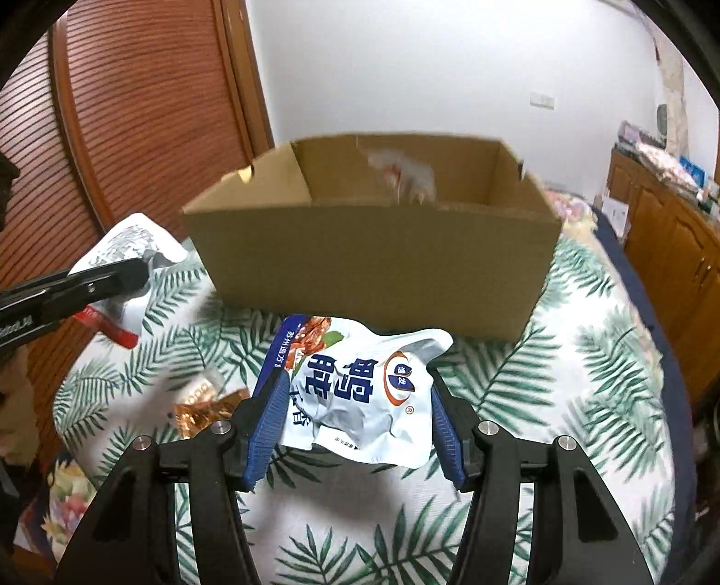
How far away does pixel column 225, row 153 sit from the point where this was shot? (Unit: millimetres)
925 millimetres
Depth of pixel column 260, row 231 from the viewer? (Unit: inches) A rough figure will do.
8 inches
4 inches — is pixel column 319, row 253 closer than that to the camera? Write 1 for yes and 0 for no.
0
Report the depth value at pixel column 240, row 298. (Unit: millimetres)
281 millimetres
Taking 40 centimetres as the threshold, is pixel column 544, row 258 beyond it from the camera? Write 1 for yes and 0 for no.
0
